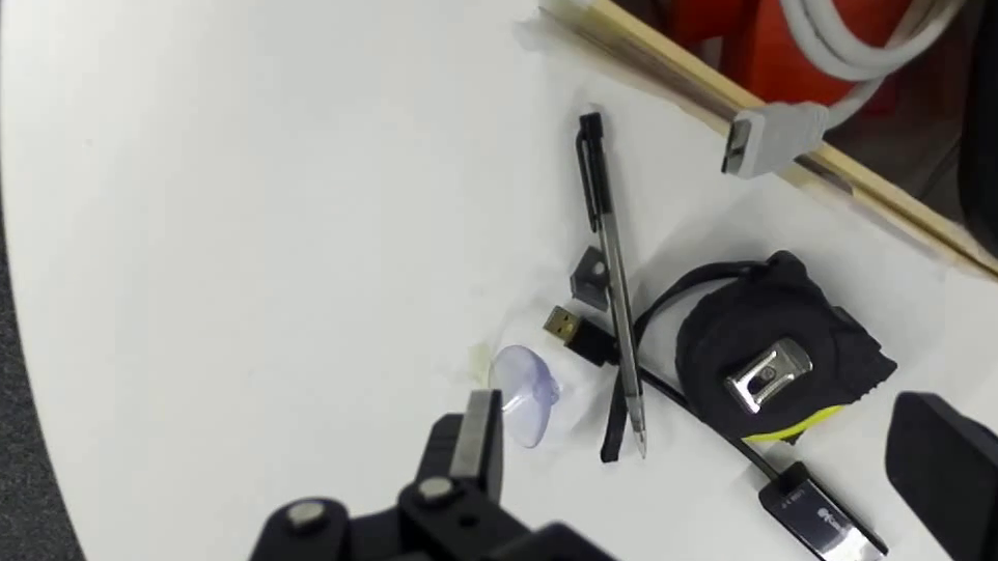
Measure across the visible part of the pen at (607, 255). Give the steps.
Physical size ≈ 13.8 cm
Edges: (585, 114), (635, 434)
Apparent size = sqrt((635 - 585)^2 + (434 - 114)^2) = 324 px
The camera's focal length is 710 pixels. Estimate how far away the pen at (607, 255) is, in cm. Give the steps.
Depth = focal length * physical size / apparent size = 710 * 13.8 / 324 = 30.2 cm
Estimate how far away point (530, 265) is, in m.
0.304
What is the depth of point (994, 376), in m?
0.322
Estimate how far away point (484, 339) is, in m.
0.316
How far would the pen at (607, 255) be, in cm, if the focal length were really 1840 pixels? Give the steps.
Depth = focal length * physical size / apparent size = 1840 * 13.8 / 324 = 78.4 cm
